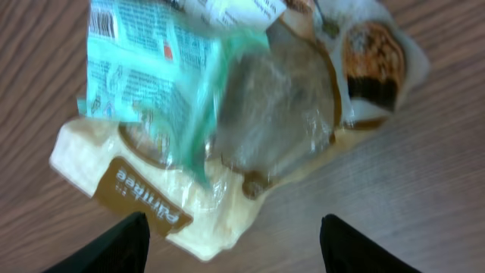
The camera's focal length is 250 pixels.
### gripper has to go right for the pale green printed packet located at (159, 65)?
no

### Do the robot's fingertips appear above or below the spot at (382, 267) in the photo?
above

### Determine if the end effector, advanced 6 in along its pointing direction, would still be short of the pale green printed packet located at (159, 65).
no

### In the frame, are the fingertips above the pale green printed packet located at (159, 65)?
no

